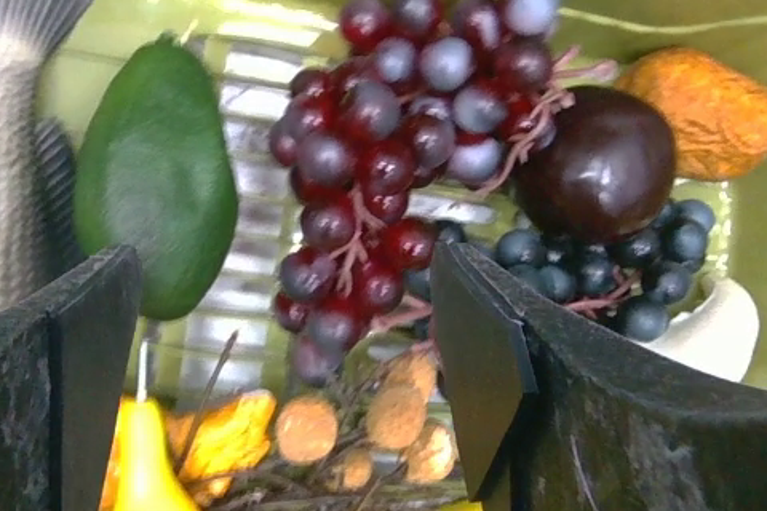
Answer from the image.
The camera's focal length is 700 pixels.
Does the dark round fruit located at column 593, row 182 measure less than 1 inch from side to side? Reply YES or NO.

NO.

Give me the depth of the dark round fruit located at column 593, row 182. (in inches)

10.0 inches.

